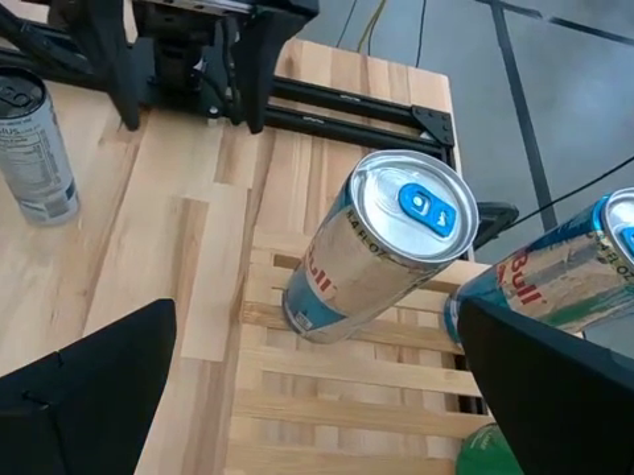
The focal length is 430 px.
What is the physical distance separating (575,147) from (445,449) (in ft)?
7.347

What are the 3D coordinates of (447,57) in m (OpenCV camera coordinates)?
(0.636, -0.890, 2.185)

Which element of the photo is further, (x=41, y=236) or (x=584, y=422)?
(x=41, y=236)

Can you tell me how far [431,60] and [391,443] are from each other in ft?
7.179

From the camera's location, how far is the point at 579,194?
6.494 ft

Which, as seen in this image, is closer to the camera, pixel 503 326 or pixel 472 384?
pixel 503 326

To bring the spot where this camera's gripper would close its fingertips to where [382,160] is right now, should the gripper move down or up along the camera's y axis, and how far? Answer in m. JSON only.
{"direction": "up", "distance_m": 0.050}

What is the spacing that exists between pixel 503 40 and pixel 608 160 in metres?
0.827

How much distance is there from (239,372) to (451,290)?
16.4 cm

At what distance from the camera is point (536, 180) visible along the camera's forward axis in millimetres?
1935

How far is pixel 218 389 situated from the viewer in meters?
0.399

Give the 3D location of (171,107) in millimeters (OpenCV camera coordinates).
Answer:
(-176, -157, 507)

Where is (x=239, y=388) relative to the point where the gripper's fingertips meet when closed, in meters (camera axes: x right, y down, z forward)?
(-0.047, 0.069, 0.138)

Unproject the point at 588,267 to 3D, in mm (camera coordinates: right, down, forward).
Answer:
(122, 13, 203)

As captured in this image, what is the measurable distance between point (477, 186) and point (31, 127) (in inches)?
68.69

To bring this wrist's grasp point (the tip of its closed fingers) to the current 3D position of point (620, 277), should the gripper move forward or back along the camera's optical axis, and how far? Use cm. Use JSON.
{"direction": "forward", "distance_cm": 8.4}

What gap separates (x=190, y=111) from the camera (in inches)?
20.16

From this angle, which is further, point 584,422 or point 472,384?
point 472,384

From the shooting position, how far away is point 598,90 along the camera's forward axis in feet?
7.842

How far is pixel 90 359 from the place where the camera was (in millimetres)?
70

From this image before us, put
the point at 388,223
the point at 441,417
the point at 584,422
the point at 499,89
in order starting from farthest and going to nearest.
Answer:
the point at 499,89 → the point at 441,417 → the point at 388,223 → the point at 584,422

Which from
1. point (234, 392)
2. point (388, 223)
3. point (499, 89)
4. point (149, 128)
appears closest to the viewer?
point (388, 223)

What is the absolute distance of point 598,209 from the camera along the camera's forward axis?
0.204 metres

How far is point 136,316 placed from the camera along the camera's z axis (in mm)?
91

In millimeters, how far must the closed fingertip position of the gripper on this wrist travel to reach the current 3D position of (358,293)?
85

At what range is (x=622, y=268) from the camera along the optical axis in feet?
0.630

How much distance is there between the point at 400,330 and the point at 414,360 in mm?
21
